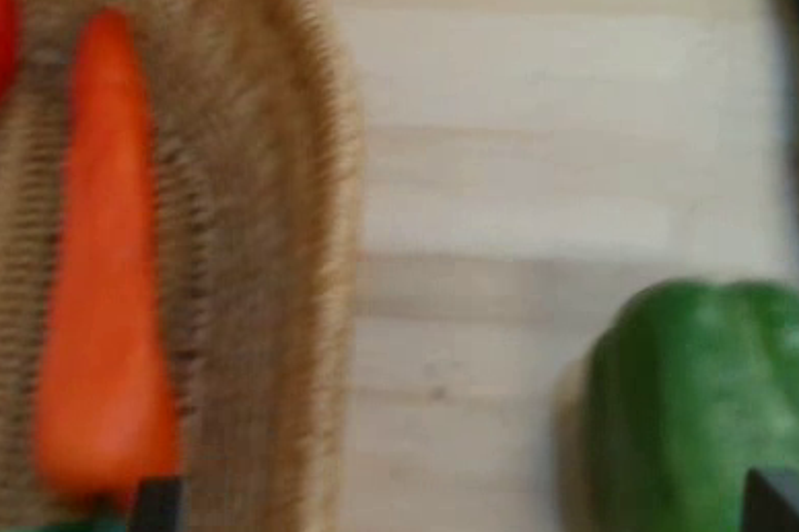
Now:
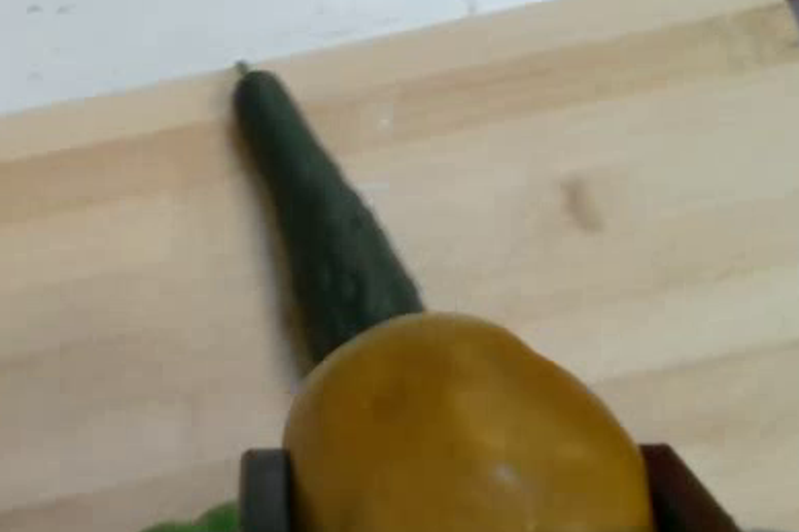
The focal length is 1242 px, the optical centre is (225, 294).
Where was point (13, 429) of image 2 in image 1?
[508, 191]
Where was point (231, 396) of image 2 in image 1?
[724, 214]
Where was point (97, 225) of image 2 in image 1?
[620, 32]
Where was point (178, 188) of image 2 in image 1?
[706, 16]
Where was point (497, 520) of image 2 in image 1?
out of view
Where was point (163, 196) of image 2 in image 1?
[690, 21]
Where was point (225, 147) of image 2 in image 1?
out of view
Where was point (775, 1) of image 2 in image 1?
out of view
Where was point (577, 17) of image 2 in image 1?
out of view
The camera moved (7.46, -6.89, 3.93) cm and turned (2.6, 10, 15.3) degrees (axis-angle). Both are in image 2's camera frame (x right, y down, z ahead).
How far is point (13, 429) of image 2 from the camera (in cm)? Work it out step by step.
In image 1: (508, 191)
Lens distortion: small
Without the rotation = (508, 191) rotated by (-2.6, -10, -15.3) degrees = (260, 208)
Disparity in x = 260 - 13 = 247 px
Pixels from centre = 260 - 225 = 35 px
Depth = (focal length × move right - pixels from centre × move ahead) / disparity = (1242 × 7.46 - 35 × 3.93) / 247 = (9265.32 - 137.55) / 247 = 9127.77 / 247 = 37.0 cm
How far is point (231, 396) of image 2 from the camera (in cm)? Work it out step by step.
In image 1: (724, 214)
Lens distortion: small
Without the rotation = (724, 214) rotated by (-2.6, -10, -15.3) degrees = (459, 179)
Disparity in x = 459 - 231 = 228 px
Pixels from centre = 459 - 225 = 234 px
Depth = (focal length × move right - pixels from centre × move ahead) / disparity = (1242 × 7.46 - 234 × 3.93) / 228 = (9265.32 - 919.62) / 228 = 8345.7 / 228 = 36.6 cm
